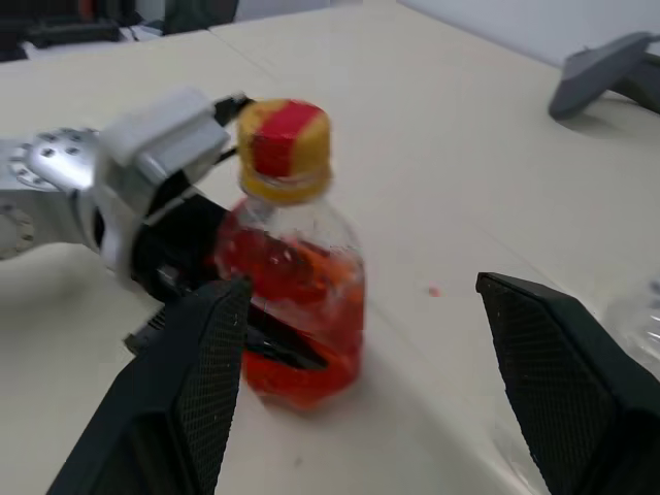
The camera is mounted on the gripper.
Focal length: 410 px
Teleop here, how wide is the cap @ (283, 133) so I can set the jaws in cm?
Roughly 3.0 centimetres.
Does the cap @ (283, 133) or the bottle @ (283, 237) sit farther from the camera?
The bottle is the farther one.
